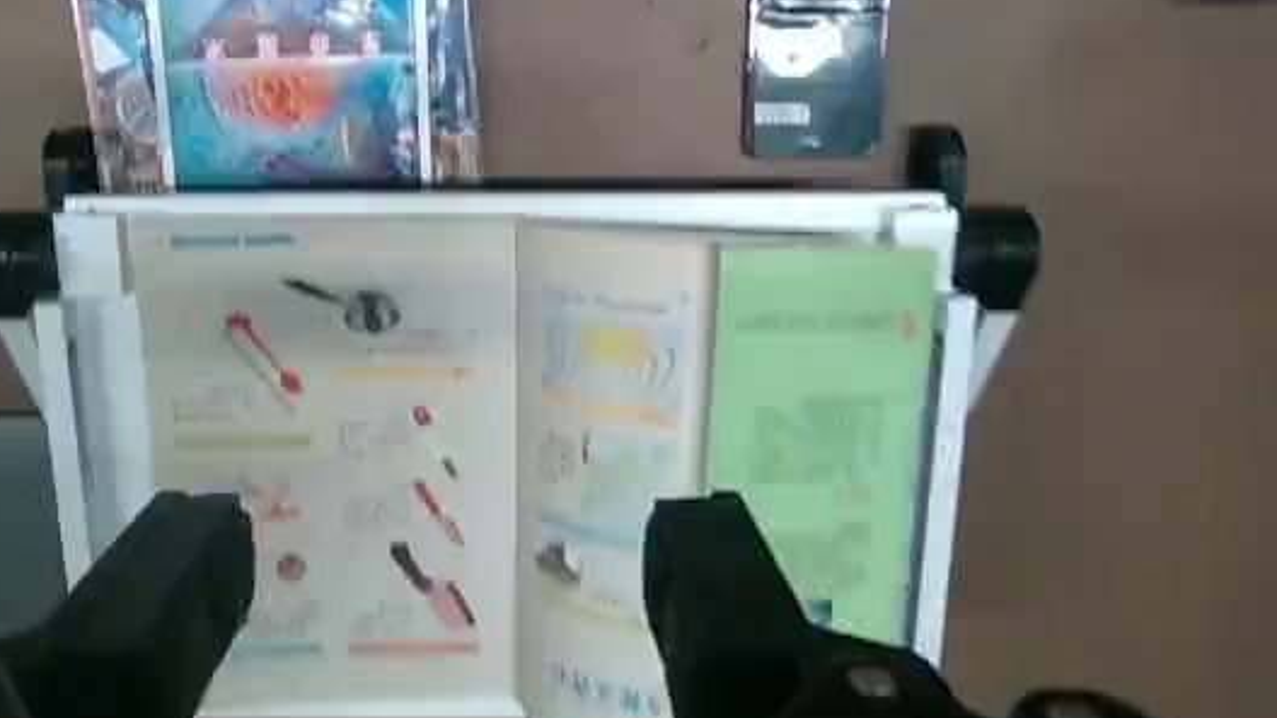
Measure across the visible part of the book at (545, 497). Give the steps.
Real span: about 33.4 cm
Endpoints: (154, 472), (916, 522)
Span in the image = sqrt((916 - 154)^2 + (522 - 472)^2) = 764 px
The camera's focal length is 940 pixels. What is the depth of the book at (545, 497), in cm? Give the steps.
Distance from the camera = focal length * real span / span in the image = 940 * 33.4 / 764 = 41.1 cm
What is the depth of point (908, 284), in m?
0.361
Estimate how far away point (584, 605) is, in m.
0.402
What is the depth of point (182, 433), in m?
0.423
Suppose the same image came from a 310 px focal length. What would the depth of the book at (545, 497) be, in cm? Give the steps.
Distance from the camera = focal length * real span / span in the image = 310 * 33.4 / 764 = 13.6 cm
